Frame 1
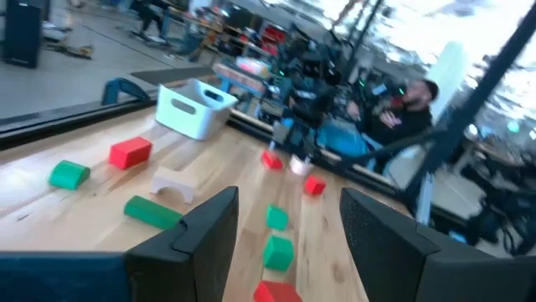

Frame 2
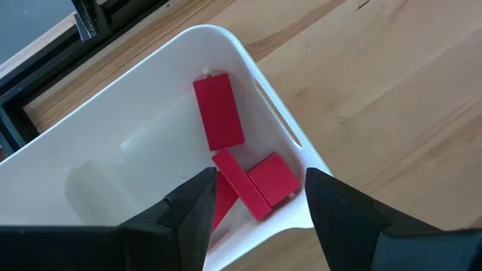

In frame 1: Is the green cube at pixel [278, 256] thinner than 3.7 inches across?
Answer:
yes
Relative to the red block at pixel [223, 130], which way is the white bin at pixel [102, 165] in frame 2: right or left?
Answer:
left
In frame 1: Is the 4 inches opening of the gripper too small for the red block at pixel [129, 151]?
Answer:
no
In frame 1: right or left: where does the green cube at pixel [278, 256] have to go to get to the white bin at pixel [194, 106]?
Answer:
left
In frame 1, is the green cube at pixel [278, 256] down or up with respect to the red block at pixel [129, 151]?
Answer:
down
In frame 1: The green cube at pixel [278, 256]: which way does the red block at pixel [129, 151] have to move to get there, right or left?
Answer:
right
